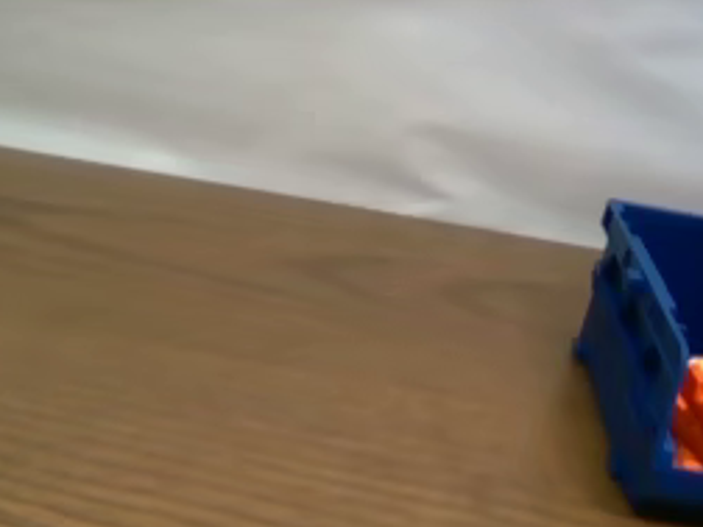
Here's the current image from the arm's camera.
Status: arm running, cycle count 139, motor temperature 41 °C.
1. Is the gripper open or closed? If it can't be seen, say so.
No gripper is visible.
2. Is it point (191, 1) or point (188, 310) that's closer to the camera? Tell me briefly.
Point (188, 310) is closer.
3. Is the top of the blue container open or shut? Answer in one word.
Open
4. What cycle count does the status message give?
The cycle count is 139.
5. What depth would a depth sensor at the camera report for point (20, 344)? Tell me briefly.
It's about 423 millimeters away.
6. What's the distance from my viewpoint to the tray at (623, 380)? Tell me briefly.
Roughly 413 millimeters from the viewpoint.
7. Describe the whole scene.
A brown wood-grain surface fills most of the view, with a pale, slightly wrinkled backdrop behind it. At the right edge is a blue plastic bin, only partly in view, with something bright orange inside it.
